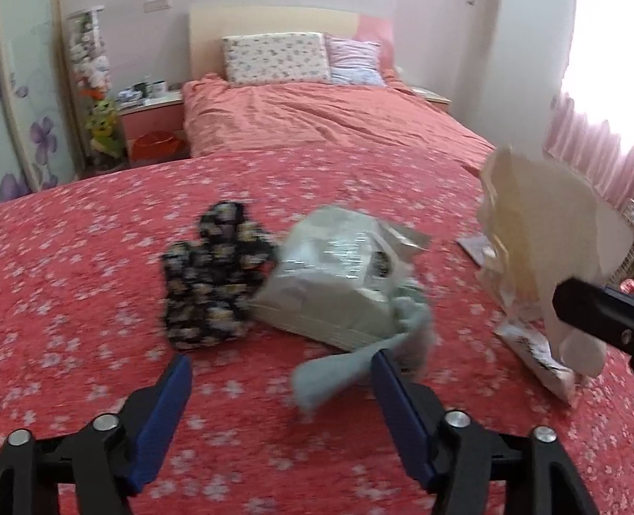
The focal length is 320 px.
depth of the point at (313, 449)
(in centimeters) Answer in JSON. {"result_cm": 13.8}
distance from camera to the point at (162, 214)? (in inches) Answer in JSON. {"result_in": 10.6}
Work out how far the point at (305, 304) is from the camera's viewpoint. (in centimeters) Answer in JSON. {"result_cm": 17.8}
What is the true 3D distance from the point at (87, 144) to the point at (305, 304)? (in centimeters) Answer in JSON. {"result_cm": 236.3}
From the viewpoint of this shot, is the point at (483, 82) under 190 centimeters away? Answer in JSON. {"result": false}
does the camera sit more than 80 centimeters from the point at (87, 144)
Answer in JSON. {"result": true}
